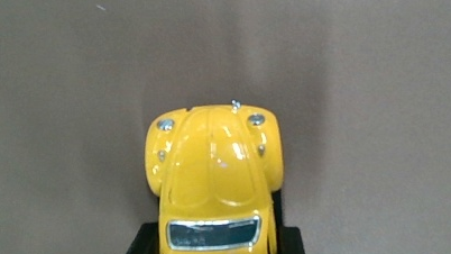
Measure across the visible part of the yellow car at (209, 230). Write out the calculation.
Physical size ≈ 3.6 cm
Endpoints: (160, 231), (277, 230)
Size in pixels = sqrt((277 - 160)^2 + (231 - 230)^2) = 117 px
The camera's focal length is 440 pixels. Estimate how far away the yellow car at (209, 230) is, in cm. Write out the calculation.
Distance from the camera = focal length * physical size / size in pixels = 440 * 3.6 / 117 = 13.5 cm
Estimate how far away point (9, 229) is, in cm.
16.8
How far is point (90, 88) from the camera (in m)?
0.163
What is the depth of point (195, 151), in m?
0.133
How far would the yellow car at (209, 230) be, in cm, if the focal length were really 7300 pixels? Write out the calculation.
Distance from the camera = focal length * physical size / size in pixels = 7300 * 3.6 / 117 = 224.6 cm
